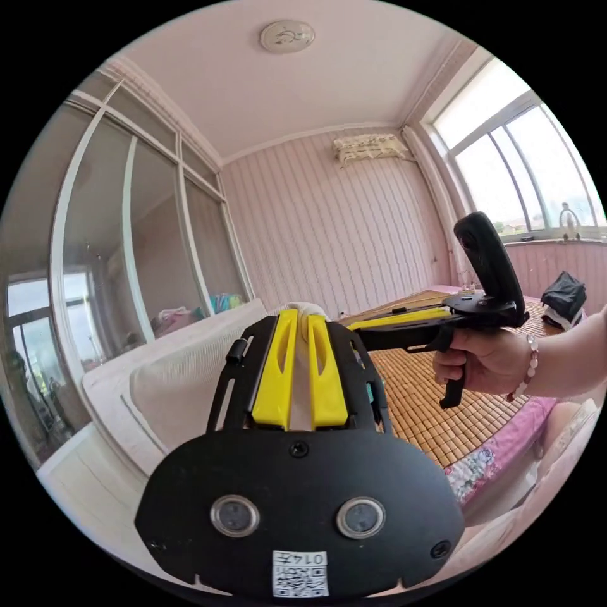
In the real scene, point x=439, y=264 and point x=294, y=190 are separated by 194 cm, point to point.
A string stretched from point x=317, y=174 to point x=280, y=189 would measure 46 cm.
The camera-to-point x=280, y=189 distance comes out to 175 cm.
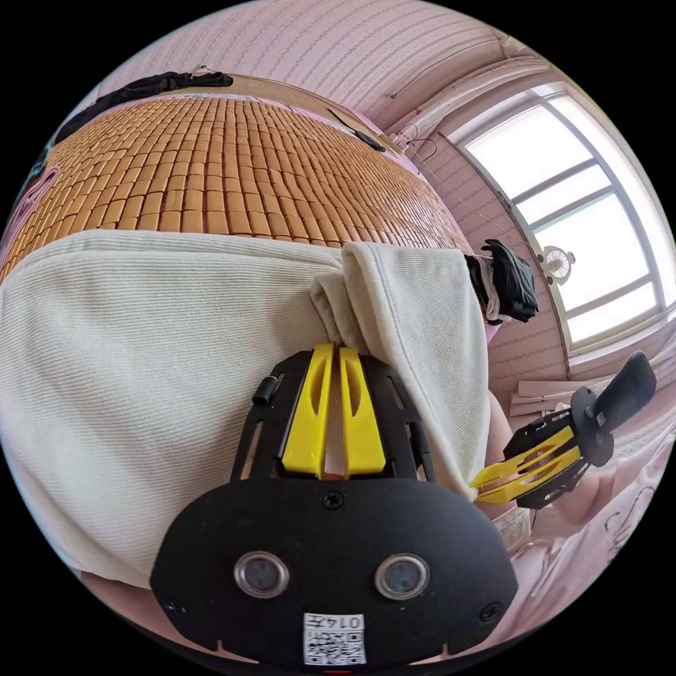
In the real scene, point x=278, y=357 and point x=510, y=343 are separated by 157 cm, point to point.
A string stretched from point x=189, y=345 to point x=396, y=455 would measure 11 cm.
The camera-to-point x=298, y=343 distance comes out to 14 cm.
